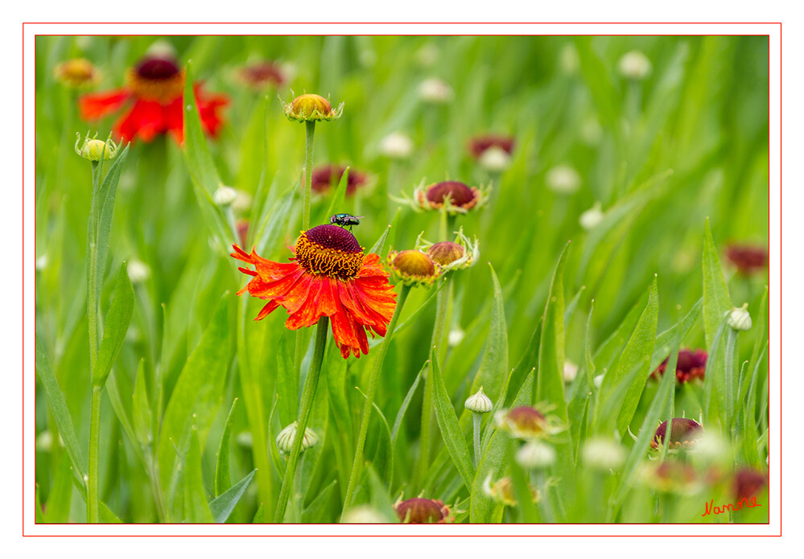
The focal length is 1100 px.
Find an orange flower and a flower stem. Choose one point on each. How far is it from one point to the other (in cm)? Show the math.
Orange flower: pixel (325, 287), depth ≈ 33.5 cm
Flower stem: pixel (93, 351), depth ≈ 34.5 cm
Gap in the image plane ≈ 7.6 cm
Depth gap = 34.5 − 33.5 = 1.0 cm
Straight-line distance = √(gap in the image plane² + depth gap²) = √(7.6² + 1.0²) = 7.7 cm
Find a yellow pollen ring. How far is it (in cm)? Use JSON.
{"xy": [327, 260], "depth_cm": 33.7}
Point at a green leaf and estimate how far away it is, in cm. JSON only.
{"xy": [195, 390], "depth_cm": 38.6}
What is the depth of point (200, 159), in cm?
41.5
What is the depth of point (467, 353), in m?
0.420
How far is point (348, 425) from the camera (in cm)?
38.2
